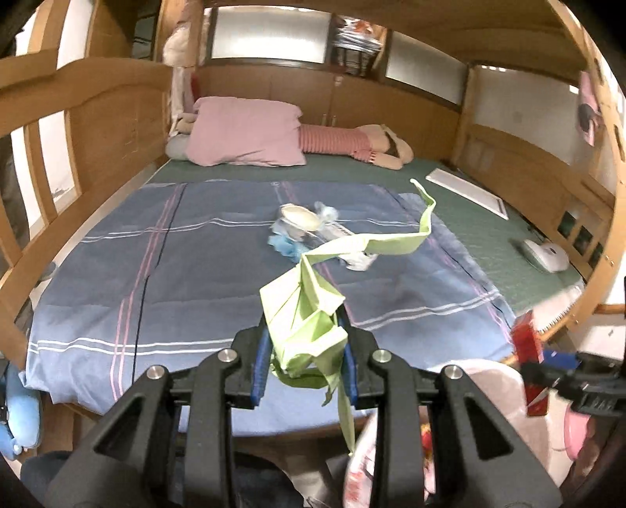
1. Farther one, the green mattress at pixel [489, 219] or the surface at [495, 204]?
The surface at [495, 204]
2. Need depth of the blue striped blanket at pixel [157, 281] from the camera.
35.9 cm
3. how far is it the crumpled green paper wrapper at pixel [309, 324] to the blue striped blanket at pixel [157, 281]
37.4 cm
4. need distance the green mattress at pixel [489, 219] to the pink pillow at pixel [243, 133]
111.7 cm
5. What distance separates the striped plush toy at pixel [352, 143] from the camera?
111.4 cm
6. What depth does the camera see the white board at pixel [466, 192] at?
103.6 cm
